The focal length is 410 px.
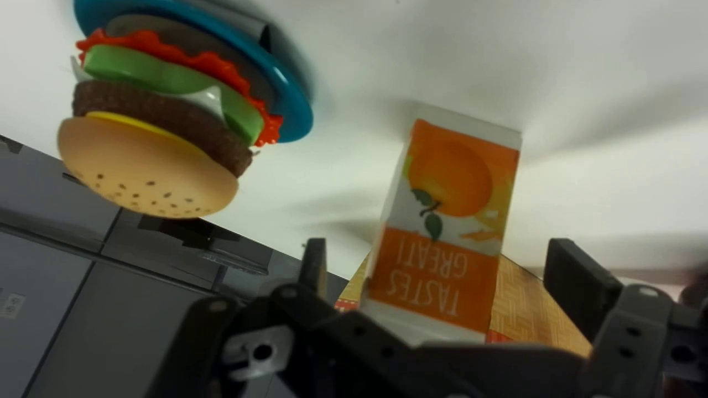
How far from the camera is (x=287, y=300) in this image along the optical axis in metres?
0.111

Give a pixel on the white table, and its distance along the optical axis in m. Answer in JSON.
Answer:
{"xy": [342, 161], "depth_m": 0.230}

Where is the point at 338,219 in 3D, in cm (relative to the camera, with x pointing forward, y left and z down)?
(35.4, 1.5, 1.7)

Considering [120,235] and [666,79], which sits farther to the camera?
[120,235]

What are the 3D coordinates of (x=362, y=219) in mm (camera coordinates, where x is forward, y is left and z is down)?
(332, -5, 16)

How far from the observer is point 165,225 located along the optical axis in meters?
1.919

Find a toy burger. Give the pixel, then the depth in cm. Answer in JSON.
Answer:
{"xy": [166, 121], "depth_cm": 13.7}

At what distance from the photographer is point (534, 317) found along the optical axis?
11.72 inches

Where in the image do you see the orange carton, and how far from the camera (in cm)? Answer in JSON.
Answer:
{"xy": [448, 232], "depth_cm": 13.8}

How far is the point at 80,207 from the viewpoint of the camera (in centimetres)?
212.8

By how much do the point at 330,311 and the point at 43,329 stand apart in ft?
8.113

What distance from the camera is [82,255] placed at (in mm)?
2092

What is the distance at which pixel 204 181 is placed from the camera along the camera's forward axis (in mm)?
146

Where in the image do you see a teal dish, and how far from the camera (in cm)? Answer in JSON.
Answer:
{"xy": [296, 110], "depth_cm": 17.2}

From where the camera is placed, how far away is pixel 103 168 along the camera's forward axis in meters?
0.133

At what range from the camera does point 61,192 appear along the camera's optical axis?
2.095m

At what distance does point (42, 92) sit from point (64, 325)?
7.355 ft

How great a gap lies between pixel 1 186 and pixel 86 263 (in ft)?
1.742

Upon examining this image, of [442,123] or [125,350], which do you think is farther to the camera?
[125,350]

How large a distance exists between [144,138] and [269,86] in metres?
0.052
